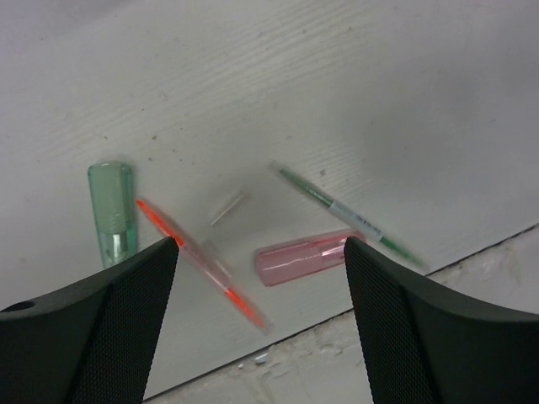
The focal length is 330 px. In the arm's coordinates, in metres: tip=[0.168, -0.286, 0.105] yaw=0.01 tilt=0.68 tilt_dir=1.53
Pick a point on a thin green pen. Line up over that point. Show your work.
Thin green pen: at (345, 213)
Going straight down, the gripper lands at: (256, 214)
Offset right in the picture ≈ 0.068 m
Offset up in the picture ≈ 0.001 m
Picture right, in the arm's axes = (cos(yaw), sin(yaw)) = (cos(0.01), sin(0.01)) = (1.000, 0.010)
Picture up, in the arm's axes = (-sin(yaw), cos(yaw)) = (-0.010, 1.000)
Move = offset right × picture right + offset up × picture up = 0.068 × (1.000, 0.010) + 0.001 × (-0.010, 1.000) = (0.068, 0.002) m
New position = tip + move = (0.168, -0.286) + (0.068, 0.002) = (0.236, -0.284) m
Length of the move = √(0.068² + 0.002²) = 0.068 m
Already lined up (within 0.02 m)? 0.068 ≥ 0.02, so no
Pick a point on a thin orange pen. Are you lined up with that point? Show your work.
Thin orange pen: at (198, 253)
Going straight down, the gripper lands at: (256, 214)
Offset right in the picture ≈ -0.042 m
Offset up in the picture ≈ -0.029 m
Picture right, in the arm's axes = (cos(yaw), sin(yaw)) = (cos(0.01), sin(0.01)) = (1.000, 0.010)
Picture up, in the arm's axes = (-sin(yaw), cos(yaw)) = (-0.010, 1.000)
Move = offset right × picture right + offset up × picture up = -0.042 × (1.000, 0.010) + (-0.029) × (-0.010, 1.000) = (-0.042, -0.029) m
New position = tip + move = (0.168, -0.286) + (-0.042, -0.029) = (0.126, -0.315) m
Length of the move = √((-0.042)² + (-0.029)²) = 0.051 m
Lined up (within 0.02 m)? 0.051 ≥ 0.02, so no
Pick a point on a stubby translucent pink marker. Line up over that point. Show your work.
Stubby translucent pink marker: at (307, 257)
Going straight down, the gripper lands at: (256, 214)
Offset right in the picture ≈ 0.039 m
Offset up in the picture ≈ -0.031 m
Picture right, in the arm's axes = (cos(yaw), sin(yaw)) = (cos(0.01), sin(0.01)) = (1.000, 0.010)
Picture up, in the arm's axes = (-sin(yaw), cos(yaw)) = (-0.010, 1.000)
Move = offset right × picture right + offset up × picture up = 0.039 × (1.000, 0.010) + (-0.031) × (-0.010, 1.000) = (0.039, -0.031) m
New position = tip + move = (0.168, -0.286) + (0.039, -0.031) = (0.207, -0.317) m
Length of the move = √(0.039² + (-0.031)²) = 0.050 m
Already lined up (within 0.02 m)? 0.050 ≥ 0.02, so no
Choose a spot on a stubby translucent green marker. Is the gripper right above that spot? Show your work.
Stubby translucent green marker: at (112, 206)
Going straight down, the gripper lands at: (256, 214)
Offset right in the picture ≈ -0.098 m
Offset up in the picture ≈ 0.009 m
Picture right, in the arm's axes = (cos(yaw), sin(yaw)) = (cos(0.01), sin(0.01)) = (1.000, 0.010)
Picture up, in the arm's axes = (-sin(yaw), cos(yaw)) = (-0.010, 1.000)
Move = offset right × picture right + offset up × picture up = -0.098 × (1.000, 0.010) + 0.009 × (-0.010, 1.000) = (-0.098, 0.008) m
New position = tip + move = (0.168, -0.286) + (-0.098, 0.008) = (0.070, -0.278) m
Length of the move = √((-0.098)² + 0.008²) = 0.098 m
Lined up (within 0.02 m)? 0.098 ≥ 0.02, so no
